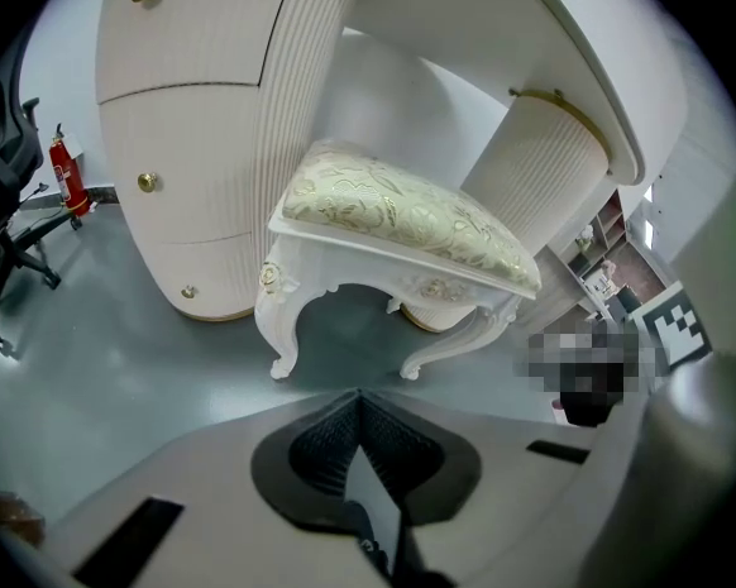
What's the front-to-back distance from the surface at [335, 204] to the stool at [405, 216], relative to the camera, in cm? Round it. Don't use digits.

Two centimetres

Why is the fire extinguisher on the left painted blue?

The fire extinguisher isn't blue; it is red.

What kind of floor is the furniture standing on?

A smooth, shiny grey-green floor.

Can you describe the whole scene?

A cream-white desk with ribbed panels and gold knobs stands in an indoor room, with an ornate padded stool in front of it. A red fire extinguisher and part of a black wheeled chair are on the left, and shelves are in the background on the right. The gripper's dark jaws are at the bottom of the view.

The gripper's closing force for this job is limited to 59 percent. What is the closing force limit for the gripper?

The gripper's closing force is limited to 59 percent.

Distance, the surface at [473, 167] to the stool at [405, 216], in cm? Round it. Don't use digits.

Forty-nine centimetres

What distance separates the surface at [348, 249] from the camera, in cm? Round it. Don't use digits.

Sixteen centimetres

